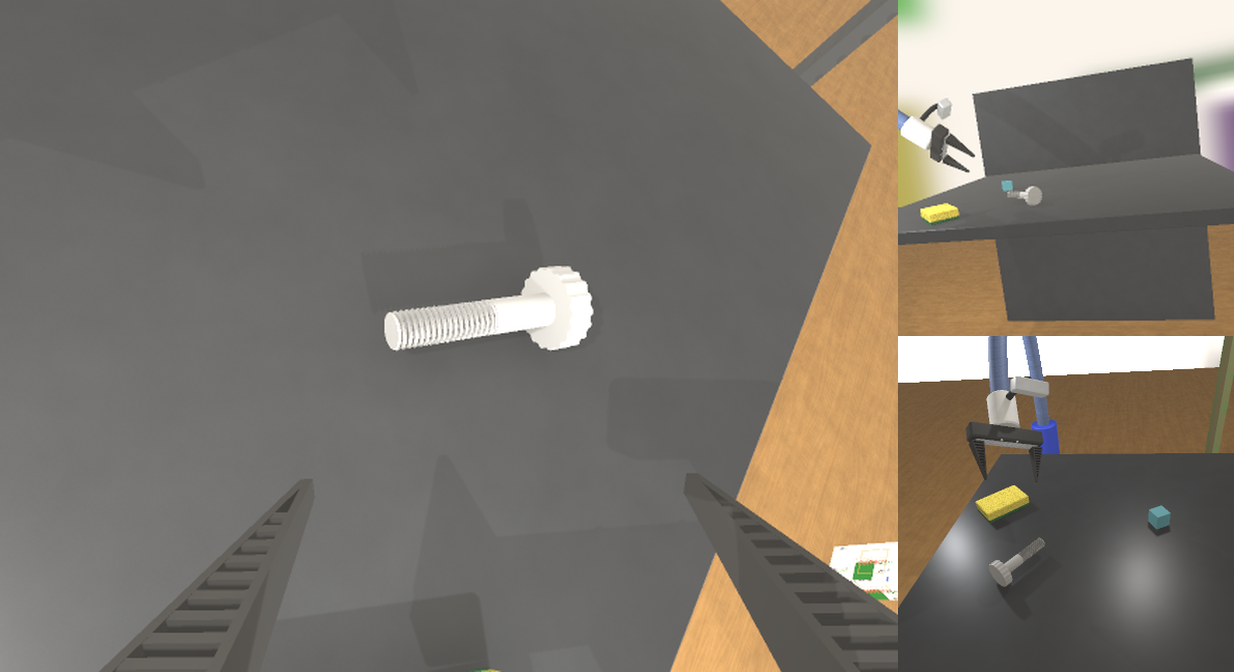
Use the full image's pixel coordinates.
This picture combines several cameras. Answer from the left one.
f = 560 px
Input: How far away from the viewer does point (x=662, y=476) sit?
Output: 337 millimeters
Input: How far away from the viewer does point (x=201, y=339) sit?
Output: 265 millimeters
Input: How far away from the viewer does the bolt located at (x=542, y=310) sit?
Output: 309 millimeters
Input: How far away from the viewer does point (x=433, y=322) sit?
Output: 279 millimeters
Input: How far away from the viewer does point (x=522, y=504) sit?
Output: 295 millimeters
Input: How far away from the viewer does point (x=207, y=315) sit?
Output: 271 millimeters
